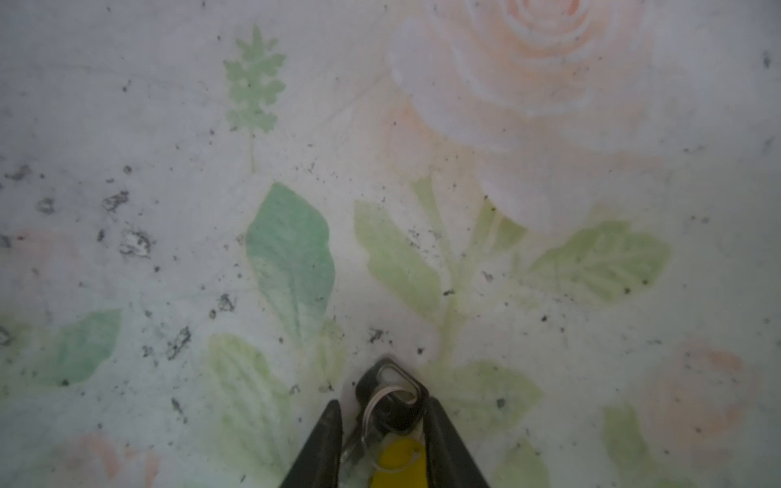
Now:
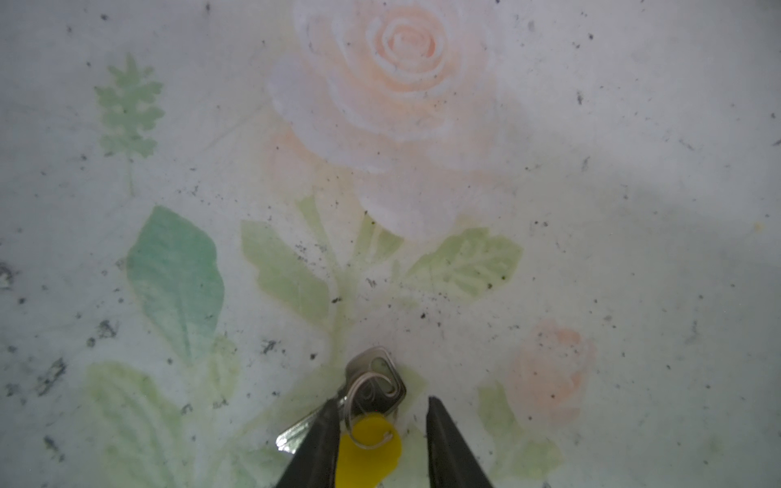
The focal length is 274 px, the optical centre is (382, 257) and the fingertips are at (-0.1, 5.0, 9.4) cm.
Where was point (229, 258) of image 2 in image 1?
[341, 240]
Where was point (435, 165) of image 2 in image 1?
[570, 144]
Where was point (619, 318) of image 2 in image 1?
out of view
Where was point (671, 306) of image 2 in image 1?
out of view
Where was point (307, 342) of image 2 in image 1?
[415, 335]
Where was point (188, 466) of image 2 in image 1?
[294, 446]
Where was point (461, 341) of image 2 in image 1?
[587, 351]
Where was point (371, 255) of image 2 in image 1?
[489, 246]
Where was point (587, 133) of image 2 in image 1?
[773, 105]
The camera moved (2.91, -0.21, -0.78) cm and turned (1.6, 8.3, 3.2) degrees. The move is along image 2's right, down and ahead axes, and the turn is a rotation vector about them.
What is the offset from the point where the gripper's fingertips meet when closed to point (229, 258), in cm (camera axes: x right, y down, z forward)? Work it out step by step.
Match in image 1: (341, 240)
Lens distortion: small
Corrected for the turn = (341, 240) rotated by (-1.6, -8.3, -3.2) degrees = (299, 251)
Parallax in x = 299 - 229 = 70 px
Pixels from centre = 299 - 382 = -83 px
Depth = (focal length × move right - pixels from centre × move ahead) / parallax = (274 × 2.91 - (-83) × (-0.78)) / 70 = (797.34 - 64.74) / 70 = 732.6 / 70 = 10.5 cm
Right of the camera = (x - centre x) × depth / focal length = (229 - 382) × 10.5 / 274 = -5.9 cm
Down from the camera = (y - centre y) × depth / focal length = (258 - 257) × 10.5 / 274 = 0.0 cm
Offset = (right, down, depth) - fingertips = (-5.9, 0.0, 10.5) - (-0.1, 5.0, 9.4) = (-5.8, -5.0, 1.1) cm
Would the fingertips close on that exact spot? no
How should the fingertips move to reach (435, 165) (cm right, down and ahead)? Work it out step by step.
Match in image 1: (570, 144)
Lens distortion: small
Corrected for the turn = (570, 144) rotated by (-1.6, -8.3, -3.2) degrees = (509, 153)
Parallax in x = 509 - 435 = 74 px
Pixels from centre = 509 - 382 = 127 px
Depth = (focal length × move right - pixels from centre × move ahead) / parallax = (274 × 2.91 - 127 × (-0.78)) / 74 = (797.34 - (-99.06)) / 74 = 896.4 / 74 = 12.1 cm
Right of the camera ≈ 2.4 cm
Down from the camera ≈ -3.8 cm
Offset = (right, down, depth) - fingertips = (2.4, -3.8, 12.1) - (-0.1, 5.0, 9.4) = (2.5, -8.8, 2.7) cm
Would the fingertips close on that exact spot? no
